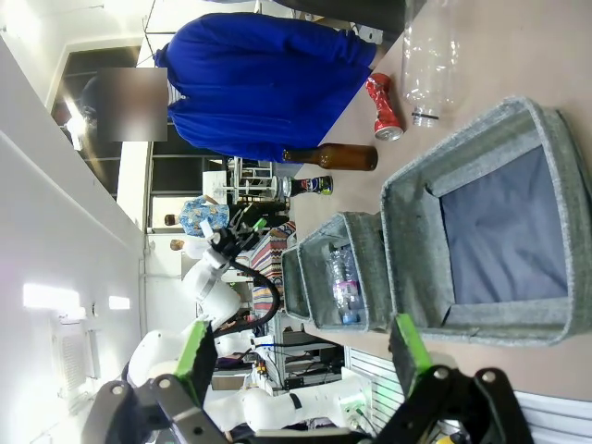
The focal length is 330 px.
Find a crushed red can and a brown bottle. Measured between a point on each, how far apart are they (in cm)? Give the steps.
Crushed red can: pixel (387, 127), depth: about 54.9 cm
Brown bottle: pixel (331, 156), depth: about 63.6 cm
Difference in the image plane: about 9.7 cm
Depth difference = 63.6 - 54.9 = 8.7 cm
Distance = sqrt(difference in the image plane^2 + depth difference^2) = sqrt(9.7^2 + 8.7^2) = 13.0 cm
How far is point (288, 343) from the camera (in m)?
2.349
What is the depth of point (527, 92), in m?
0.296
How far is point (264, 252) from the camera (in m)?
2.605
